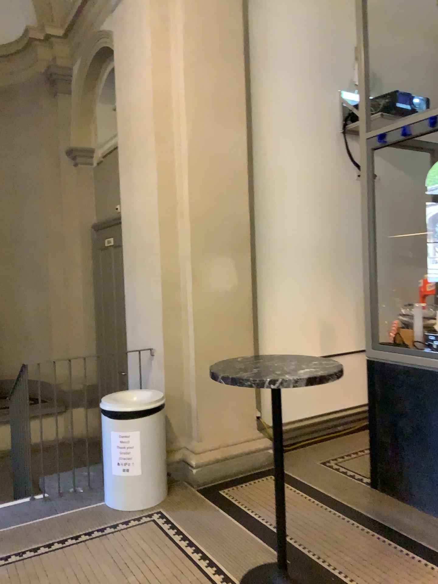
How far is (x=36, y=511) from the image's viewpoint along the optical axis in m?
3.31

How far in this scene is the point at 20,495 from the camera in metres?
3.67

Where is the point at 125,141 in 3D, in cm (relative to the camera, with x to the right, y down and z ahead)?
(-82, -128, 432)

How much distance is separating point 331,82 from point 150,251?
265cm

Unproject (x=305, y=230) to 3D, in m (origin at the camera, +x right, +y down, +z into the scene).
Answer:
(0.84, -0.53, 4.65)

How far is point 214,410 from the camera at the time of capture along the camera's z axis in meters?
3.81

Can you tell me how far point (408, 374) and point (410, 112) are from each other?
5.61 feet

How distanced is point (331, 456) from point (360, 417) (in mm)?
791

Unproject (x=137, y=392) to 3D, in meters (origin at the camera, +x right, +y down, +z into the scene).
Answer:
(-0.59, 0.77, 3.53)

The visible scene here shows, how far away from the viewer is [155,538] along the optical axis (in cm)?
290

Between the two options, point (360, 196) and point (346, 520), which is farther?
point (360, 196)

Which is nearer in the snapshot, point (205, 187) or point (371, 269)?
point (371, 269)

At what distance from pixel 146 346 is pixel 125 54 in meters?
2.52

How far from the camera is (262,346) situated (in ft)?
14.4

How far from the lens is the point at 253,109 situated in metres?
4.32

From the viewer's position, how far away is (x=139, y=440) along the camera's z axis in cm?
329

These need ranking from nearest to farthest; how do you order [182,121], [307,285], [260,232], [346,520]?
[346,520] → [182,121] → [260,232] → [307,285]

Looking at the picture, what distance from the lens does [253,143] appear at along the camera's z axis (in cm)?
431

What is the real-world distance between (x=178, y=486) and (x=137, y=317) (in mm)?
1422

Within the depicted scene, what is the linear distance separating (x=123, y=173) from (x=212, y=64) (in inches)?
48.4

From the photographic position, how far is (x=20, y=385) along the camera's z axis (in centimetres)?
372

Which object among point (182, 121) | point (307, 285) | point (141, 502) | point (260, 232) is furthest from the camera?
point (307, 285)

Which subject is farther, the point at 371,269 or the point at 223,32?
the point at 223,32
